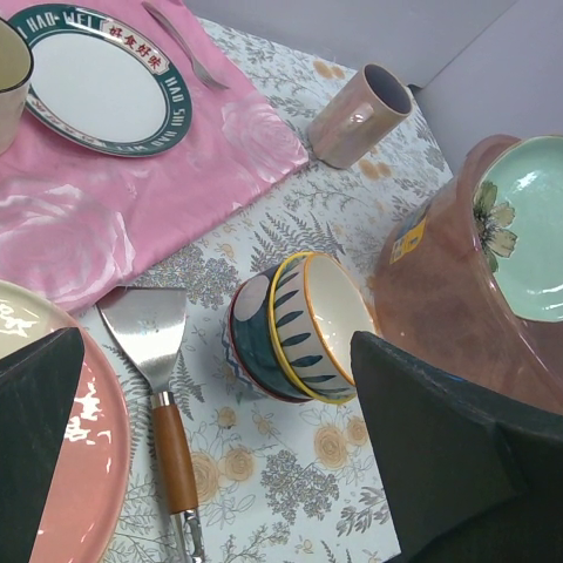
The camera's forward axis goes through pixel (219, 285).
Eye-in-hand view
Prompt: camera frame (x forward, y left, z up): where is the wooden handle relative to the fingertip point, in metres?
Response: (0.193, 0.033, -0.105)

